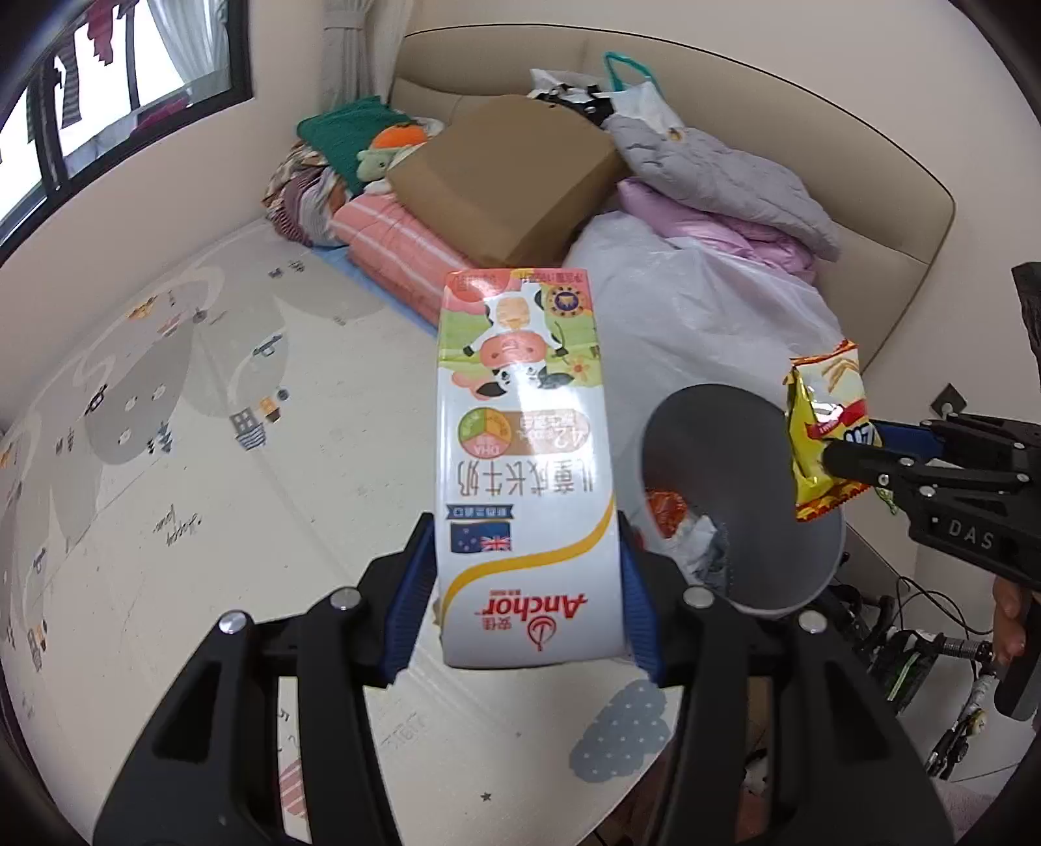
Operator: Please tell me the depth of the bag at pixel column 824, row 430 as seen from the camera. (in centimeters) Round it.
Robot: 15
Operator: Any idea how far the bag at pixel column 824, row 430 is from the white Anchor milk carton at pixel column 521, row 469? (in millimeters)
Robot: 153
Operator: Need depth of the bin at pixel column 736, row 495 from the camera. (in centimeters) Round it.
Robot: 44
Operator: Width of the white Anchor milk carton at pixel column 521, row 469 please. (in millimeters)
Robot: 46
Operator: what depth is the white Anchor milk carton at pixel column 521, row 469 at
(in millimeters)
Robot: 102
